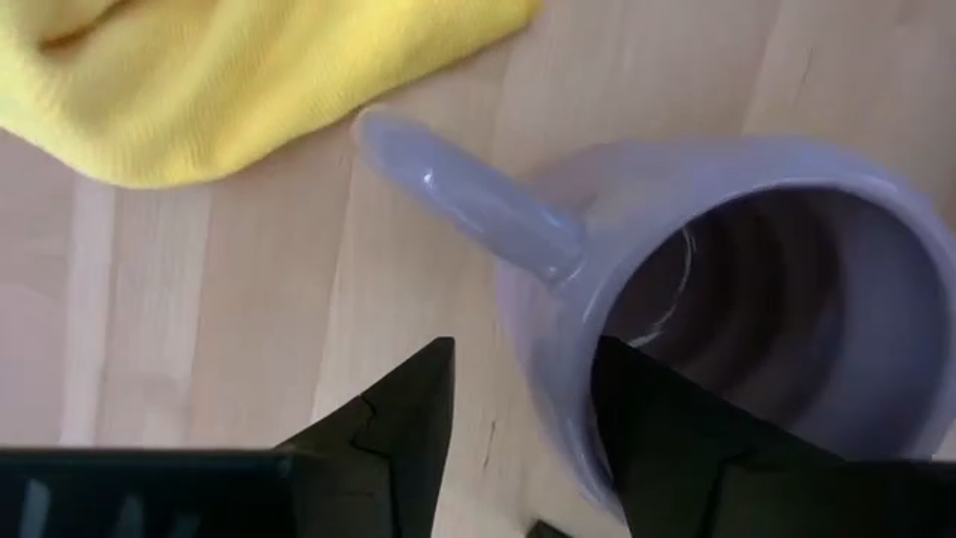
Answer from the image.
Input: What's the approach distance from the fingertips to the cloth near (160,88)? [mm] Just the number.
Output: 44
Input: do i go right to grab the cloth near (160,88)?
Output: no
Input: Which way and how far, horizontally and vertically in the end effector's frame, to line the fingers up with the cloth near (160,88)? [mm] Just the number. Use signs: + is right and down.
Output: [-99, -58]
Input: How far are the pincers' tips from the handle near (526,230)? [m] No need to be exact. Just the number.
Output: 0.04
